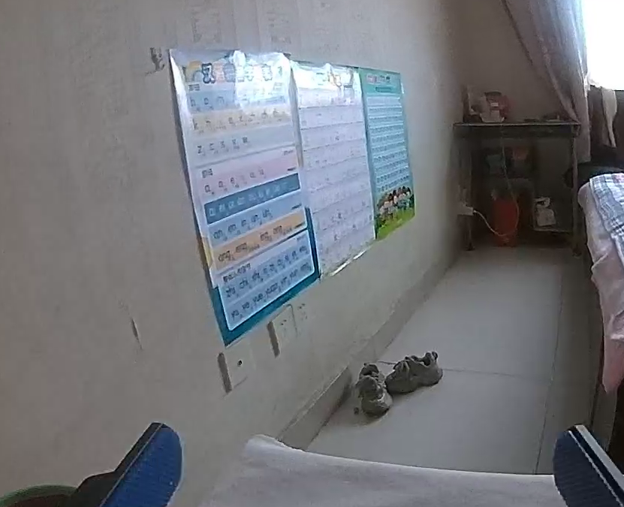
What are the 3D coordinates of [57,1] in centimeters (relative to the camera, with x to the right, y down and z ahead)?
(-38.9, -38.4, 54.0)

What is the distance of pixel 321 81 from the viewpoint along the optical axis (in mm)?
1187

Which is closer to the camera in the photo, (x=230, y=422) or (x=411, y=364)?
(x=230, y=422)

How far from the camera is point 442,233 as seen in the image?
2175 mm

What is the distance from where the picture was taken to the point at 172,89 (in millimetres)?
762

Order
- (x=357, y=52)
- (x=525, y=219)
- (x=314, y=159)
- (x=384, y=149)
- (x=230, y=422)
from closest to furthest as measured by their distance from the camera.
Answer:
(x=230, y=422)
(x=314, y=159)
(x=357, y=52)
(x=384, y=149)
(x=525, y=219)

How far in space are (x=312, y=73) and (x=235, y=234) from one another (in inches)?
20.06

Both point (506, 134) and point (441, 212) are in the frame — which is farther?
point (506, 134)

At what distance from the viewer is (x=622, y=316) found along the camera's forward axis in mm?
608

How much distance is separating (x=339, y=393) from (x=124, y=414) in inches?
28.75

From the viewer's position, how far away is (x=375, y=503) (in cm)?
38.3

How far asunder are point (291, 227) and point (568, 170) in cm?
204.0

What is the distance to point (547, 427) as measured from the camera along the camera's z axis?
100.9 cm

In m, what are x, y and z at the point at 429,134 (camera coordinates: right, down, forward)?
(0.518, -0.546, 1.990)

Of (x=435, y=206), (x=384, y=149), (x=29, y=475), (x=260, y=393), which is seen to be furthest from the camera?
(x=435, y=206)

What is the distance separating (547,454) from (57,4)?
132.4 cm

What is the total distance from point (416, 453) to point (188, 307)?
65.1cm

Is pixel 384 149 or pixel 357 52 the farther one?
pixel 384 149

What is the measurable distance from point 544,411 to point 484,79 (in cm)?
215.3

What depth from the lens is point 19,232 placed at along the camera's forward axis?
1.753 feet

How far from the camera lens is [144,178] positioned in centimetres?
72.4

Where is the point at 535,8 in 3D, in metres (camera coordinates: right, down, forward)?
(1.239, -1.476, 2.200)

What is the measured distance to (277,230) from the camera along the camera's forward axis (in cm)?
104.7
